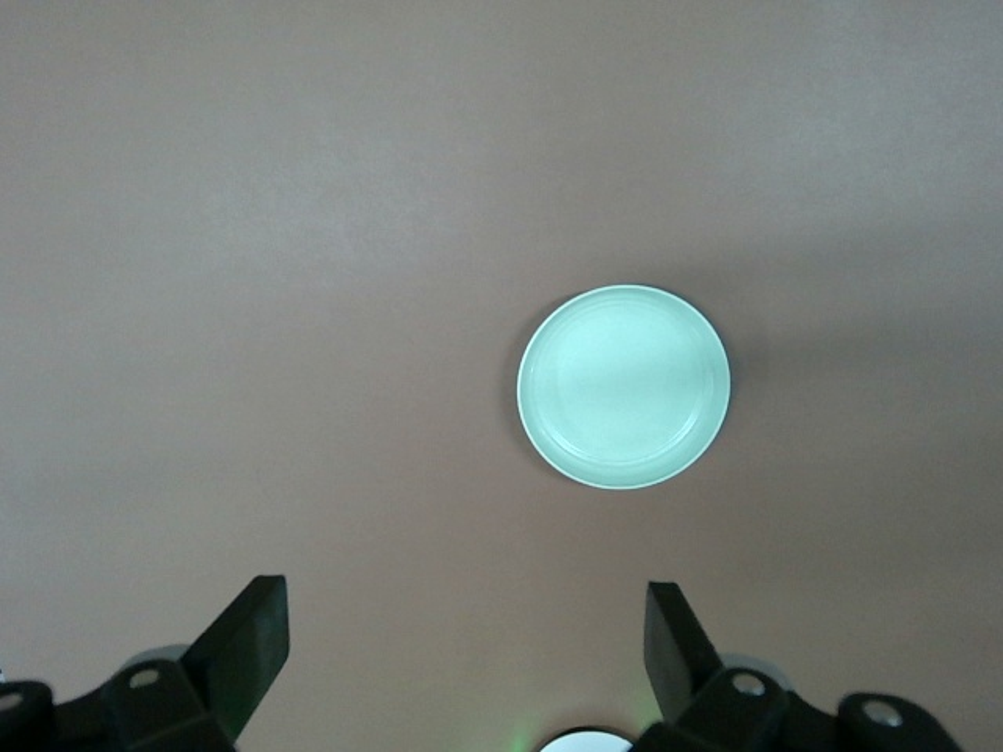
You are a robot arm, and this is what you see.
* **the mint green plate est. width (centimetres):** 20.4
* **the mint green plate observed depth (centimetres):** 59.3
